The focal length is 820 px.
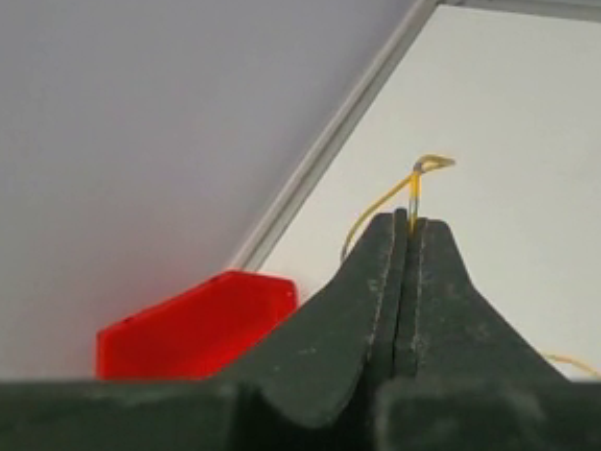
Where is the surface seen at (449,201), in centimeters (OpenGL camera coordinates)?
(14.9, 2.4, -80.8)

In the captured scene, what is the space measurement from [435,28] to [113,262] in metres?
0.461

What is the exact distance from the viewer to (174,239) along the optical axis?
2.762 feet

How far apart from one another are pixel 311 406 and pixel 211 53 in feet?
2.522

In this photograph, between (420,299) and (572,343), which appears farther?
(572,343)

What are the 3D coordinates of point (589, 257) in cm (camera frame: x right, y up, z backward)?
(25.5, -3.0, -70.0)

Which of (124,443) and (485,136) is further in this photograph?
(485,136)

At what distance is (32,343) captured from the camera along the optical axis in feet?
2.488

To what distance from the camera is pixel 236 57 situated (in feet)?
2.741

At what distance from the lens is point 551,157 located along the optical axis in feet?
2.564

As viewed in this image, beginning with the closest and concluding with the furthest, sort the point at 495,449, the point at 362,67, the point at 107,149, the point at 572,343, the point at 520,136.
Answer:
the point at 495,449
the point at 572,343
the point at 107,149
the point at 520,136
the point at 362,67

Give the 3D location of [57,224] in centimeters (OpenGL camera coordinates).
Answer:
(-20.2, 0.3, -74.1)

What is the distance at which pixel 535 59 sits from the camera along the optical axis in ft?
2.843

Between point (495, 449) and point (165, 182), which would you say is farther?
point (165, 182)

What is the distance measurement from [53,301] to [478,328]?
2.334 ft

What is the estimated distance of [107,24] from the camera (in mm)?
719

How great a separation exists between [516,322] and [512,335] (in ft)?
2.091

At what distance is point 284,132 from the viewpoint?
91.6 centimetres

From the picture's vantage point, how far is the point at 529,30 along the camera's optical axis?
89.8 centimetres

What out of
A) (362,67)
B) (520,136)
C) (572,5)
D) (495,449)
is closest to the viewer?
(495,449)

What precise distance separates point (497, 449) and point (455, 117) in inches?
33.93

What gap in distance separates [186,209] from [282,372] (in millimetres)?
769

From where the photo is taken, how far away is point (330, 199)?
883 mm
